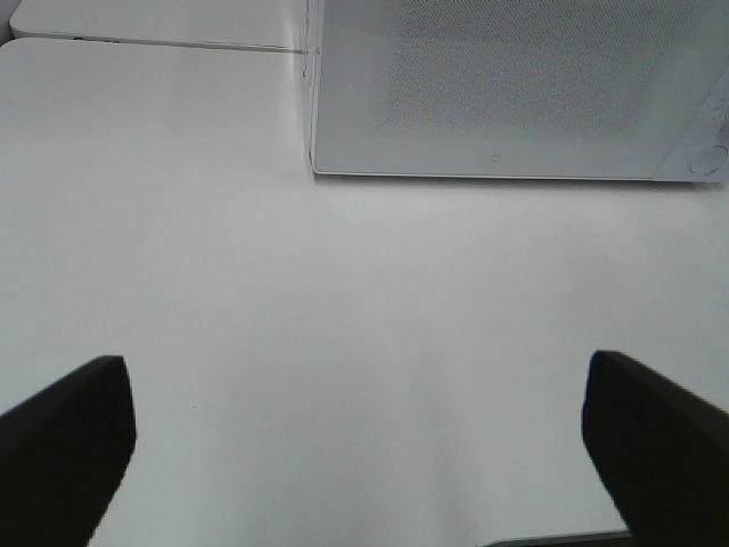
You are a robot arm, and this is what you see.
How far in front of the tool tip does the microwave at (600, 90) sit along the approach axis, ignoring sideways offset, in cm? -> 37.7 cm.
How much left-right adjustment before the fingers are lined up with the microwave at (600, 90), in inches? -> Right 7.9 in.
